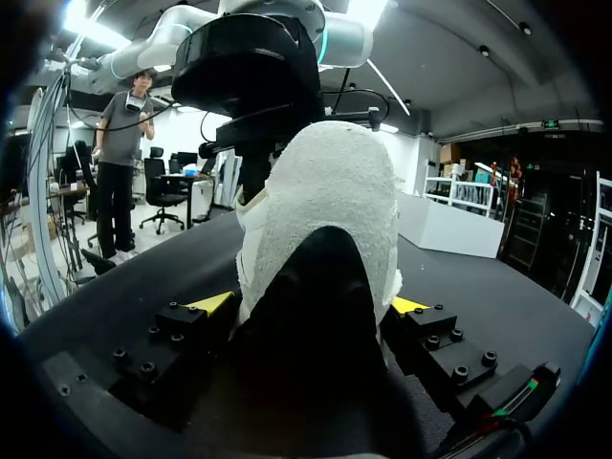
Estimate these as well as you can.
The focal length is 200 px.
Input: How far is point [189, 204] to point [359, 95]? (in metres)
Output: approximately 4.45 metres
Input: Point [291, 162] — depth? (in metres)
Output: approximately 0.08 metres
Input: Distance from camera to point [189, 204] minus distance to point [464, 316]: what is it? (in metres)
Output: approximately 1.52 metres
